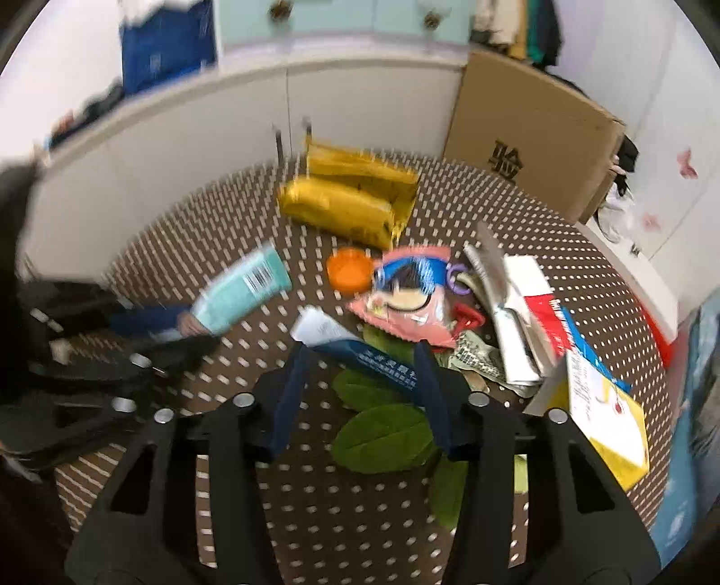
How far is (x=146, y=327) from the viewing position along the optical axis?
123mm

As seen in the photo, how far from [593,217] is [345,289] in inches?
47.30

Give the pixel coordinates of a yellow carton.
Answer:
(603, 419)

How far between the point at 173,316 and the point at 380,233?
140mm

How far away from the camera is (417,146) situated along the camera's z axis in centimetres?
76.6

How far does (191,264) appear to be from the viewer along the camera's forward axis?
18.7 centimetres

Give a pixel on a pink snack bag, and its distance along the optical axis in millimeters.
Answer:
(405, 293), 154 millimeters

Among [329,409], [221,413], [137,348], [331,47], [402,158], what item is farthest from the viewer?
[331,47]

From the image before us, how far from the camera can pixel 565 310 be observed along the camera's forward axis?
0.587 feet

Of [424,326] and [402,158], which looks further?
[402,158]

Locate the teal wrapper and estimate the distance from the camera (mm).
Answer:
[243,288], 161 mm

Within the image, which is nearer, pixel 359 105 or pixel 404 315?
pixel 404 315

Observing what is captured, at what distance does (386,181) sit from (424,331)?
0.10 meters

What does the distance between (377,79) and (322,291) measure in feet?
1.97

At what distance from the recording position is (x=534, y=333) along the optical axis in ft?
0.46

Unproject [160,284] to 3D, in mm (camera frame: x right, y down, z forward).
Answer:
(-155, 5, 174)

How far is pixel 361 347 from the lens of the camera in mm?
142

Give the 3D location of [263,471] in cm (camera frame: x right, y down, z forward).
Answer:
(-5.1, 10.0, 11.1)

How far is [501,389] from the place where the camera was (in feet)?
0.47

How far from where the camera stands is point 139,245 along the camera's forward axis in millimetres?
196
